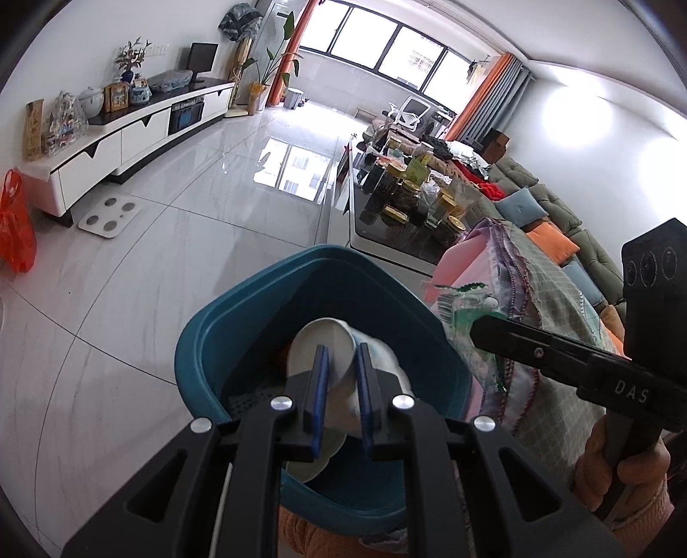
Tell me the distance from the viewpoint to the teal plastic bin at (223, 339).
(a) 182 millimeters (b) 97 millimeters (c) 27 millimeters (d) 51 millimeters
a

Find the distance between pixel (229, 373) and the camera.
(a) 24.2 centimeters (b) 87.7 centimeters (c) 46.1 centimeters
a

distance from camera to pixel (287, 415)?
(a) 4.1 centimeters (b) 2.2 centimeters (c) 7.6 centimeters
c

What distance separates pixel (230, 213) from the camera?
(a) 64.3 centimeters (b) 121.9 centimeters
b

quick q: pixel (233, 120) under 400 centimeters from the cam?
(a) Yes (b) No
a

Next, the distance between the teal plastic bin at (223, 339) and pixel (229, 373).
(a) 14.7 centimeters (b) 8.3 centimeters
b

